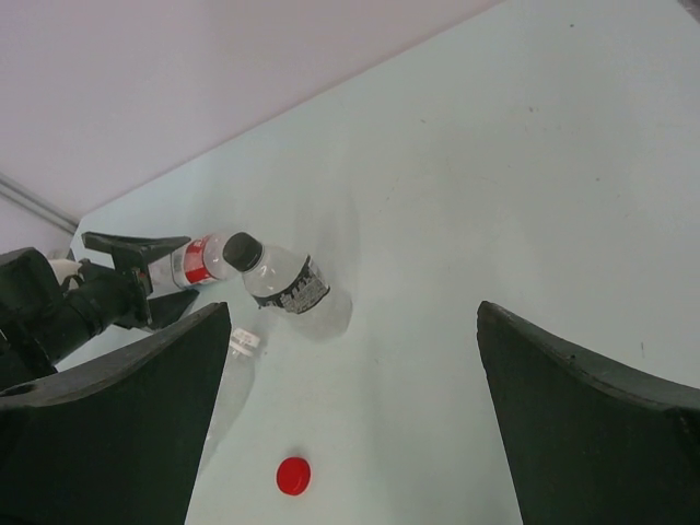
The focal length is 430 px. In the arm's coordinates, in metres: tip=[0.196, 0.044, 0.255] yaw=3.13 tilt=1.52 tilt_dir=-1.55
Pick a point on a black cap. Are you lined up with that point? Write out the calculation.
Black cap: at (244, 248)
Spot straight below the gripper: (514, 451)
Offset right in the image ≈ -0.150 m
Offset up in the image ≈ 0.141 m
Image right, in the arm's axes = (cos(yaw), sin(yaw)) = (cos(3.13), sin(3.13)) = (-1.000, 0.012)
Image up, in the arm's axes = (-sin(yaw), cos(yaw)) = (-0.012, -1.000)
Move = offset right × image right + offset up × image up = -0.150 × (-1.000, 0.012) + 0.141 × (-0.012, -1.000) = (0.148, -0.143) m
New position = tip + move = (0.196, 0.044) + (0.148, -0.143) = (0.344, -0.099) m
Length of the move = √(0.148² + (-0.143)²) = 0.206 m
Lined up (within 0.02 m)? 0.206 ≥ 0.02, so no
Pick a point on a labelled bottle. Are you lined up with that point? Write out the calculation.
Labelled bottle: at (286, 281)
Spot straight below the gripper: (514, 451)
Offset right in the image ≈ -0.140 m
Offset up in the image ≈ 0.130 m
Image right, in the arm's axes = (cos(yaw), sin(yaw)) = (cos(3.13), sin(3.13)) = (-1.000, 0.012)
Image up, in the arm's axes = (-sin(yaw), cos(yaw)) = (-0.012, -1.000)
Move = offset right × image right + offset up × image up = -0.140 × (-1.000, 0.012) + 0.130 × (-0.012, -1.000) = (0.138, -0.132) m
New position = tip + move = (0.196, 0.044) + (0.138, -0.132) = (0.334, -0.088) m
Length of the move = √(0.138² + (-0.132)²) = 0.191 m
Lined up (within 0.02 m)? 0.191 ≥ 0.02, so no
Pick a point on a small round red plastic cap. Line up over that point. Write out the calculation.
Small round red plastic cap: at (295, 470)
Spot straight below the gripper: (514, 451)
Offset right in the image ≈ -0.193 m
Offset up in the image ≈ 0.001 m
Image right, in the arm's axes = (cos(yaw), sin(yaw)) = (cos(3.13), sin(3.13)) = (-1.000, 0.012)
Image up, in the arm's axes = (-sin(yaw), cos(yaw)) = (-0.012, -1.000)
Move = offset right × image right + offset up × image up = -0.193 × (-1.000, 0.012) + 0.001 × (-0.012, -1.000) = (0.193, -0.003) m
New position = tip + move = (0.196, 0.044) + (0.193, -0.003) = (0.389, 0.041) m
Length of the move = √(0.193² + (-0.003)²) = 0.193 m
Already lined up (within 0.02 m)? 0.193 ≥ 0.02, so no
